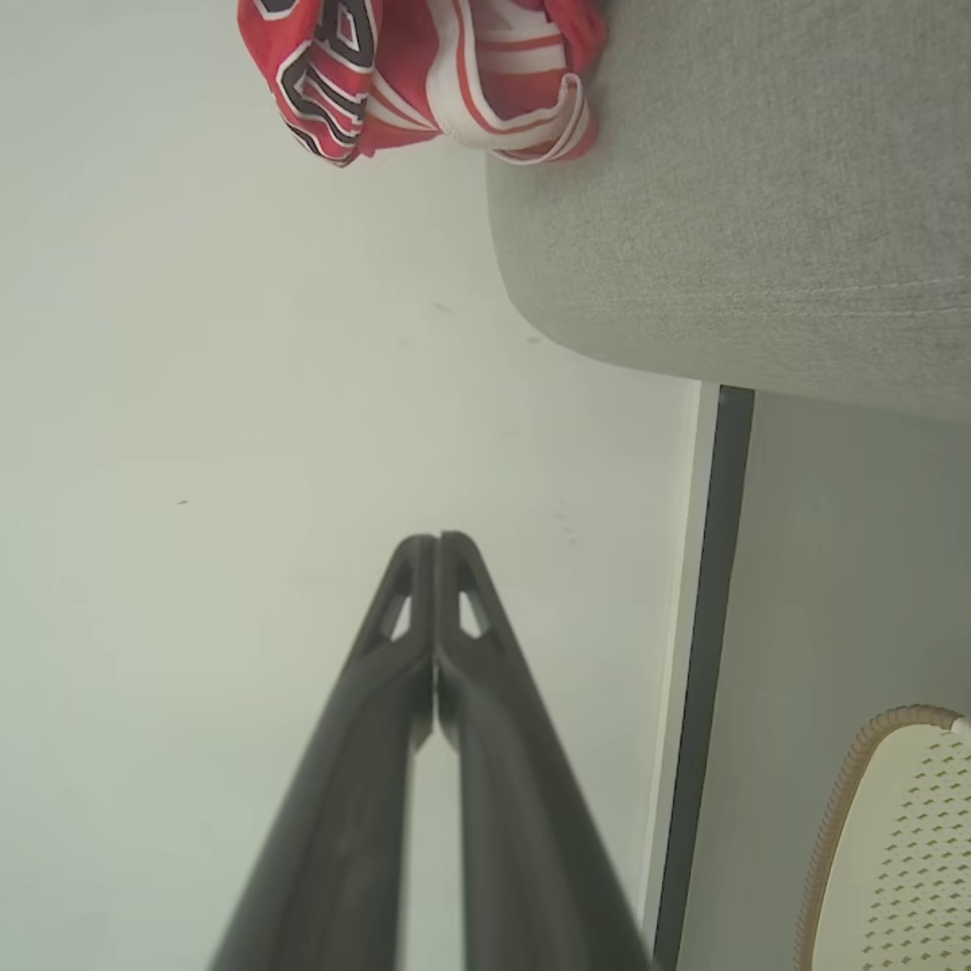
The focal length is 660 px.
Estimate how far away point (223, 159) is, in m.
0.568
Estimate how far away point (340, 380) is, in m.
0.640
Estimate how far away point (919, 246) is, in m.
0.171
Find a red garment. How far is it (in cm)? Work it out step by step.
Pixel: (397, 72)
Endpoints: (270, 82), (580, 82)
Span in pixels = 580 - 270 = 310 px
True span ~ 12.5 cm
Distance from the camera = focal length * true span / span in pixels = 660 * 12.5 / 310 = 26.6 cm
